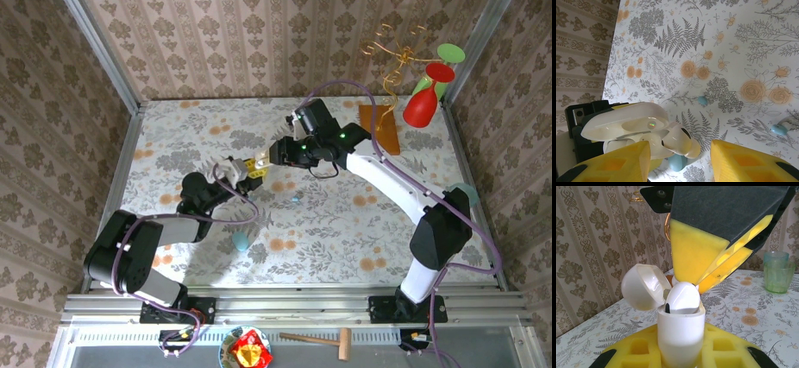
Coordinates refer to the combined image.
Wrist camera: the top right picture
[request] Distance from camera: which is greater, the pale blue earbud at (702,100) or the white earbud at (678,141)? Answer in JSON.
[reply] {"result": "pale blue earbud"}
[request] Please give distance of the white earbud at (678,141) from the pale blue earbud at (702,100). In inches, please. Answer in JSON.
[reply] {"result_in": 8.5}
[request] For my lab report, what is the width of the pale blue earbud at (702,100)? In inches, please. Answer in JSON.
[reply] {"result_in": 0.8}
